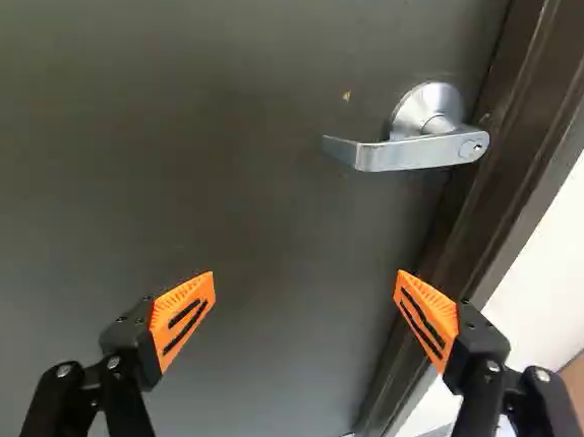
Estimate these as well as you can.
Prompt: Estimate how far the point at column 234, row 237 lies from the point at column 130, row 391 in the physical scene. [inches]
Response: 7.3

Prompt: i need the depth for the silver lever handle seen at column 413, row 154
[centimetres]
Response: 19.2

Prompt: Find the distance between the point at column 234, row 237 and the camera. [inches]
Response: 10.7

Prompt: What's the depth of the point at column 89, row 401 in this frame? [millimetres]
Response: 102

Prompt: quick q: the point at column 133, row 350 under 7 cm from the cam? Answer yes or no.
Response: no

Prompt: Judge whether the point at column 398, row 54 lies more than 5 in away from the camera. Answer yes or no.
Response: yes

